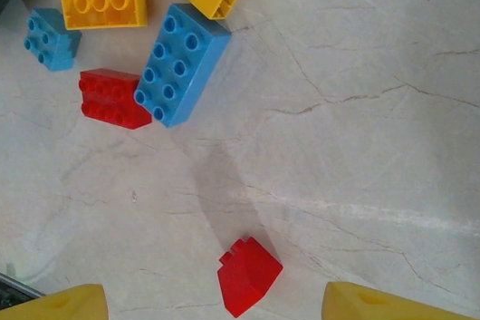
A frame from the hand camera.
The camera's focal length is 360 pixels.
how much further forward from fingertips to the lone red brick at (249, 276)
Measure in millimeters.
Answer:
93mm from the fingertips.
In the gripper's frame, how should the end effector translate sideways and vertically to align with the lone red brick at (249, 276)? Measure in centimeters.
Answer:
It's 2.3cm right and 7.9cm down.
